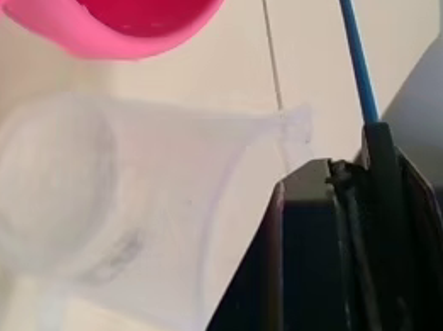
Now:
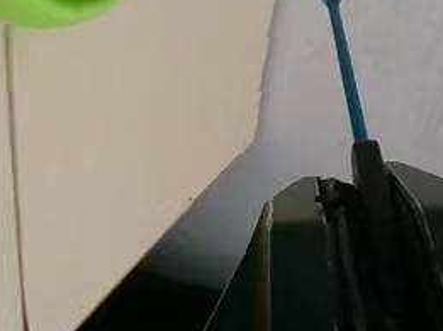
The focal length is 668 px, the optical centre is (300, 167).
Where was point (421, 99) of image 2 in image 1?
out of view
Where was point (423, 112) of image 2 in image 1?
out of view
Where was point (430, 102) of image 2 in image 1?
out of view
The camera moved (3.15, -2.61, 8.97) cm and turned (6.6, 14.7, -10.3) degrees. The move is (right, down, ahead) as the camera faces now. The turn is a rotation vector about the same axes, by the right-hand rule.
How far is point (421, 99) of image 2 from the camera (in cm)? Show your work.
Same point in image 1: out of view, so can't triangulate
Depth: about 75.4 cm
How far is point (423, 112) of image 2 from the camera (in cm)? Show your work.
Same point in image 1: out of view, so can't triangulate
Depth: about 76.0 cm
